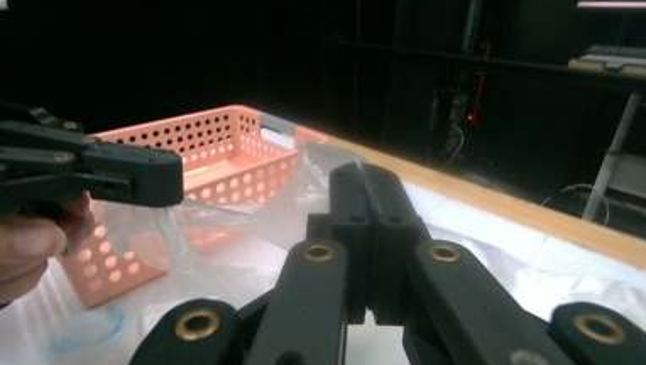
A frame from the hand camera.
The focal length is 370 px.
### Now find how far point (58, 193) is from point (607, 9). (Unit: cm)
160.2 centimeters.

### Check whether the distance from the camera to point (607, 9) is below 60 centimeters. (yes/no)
No.

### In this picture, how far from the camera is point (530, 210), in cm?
47.1 centimeters.

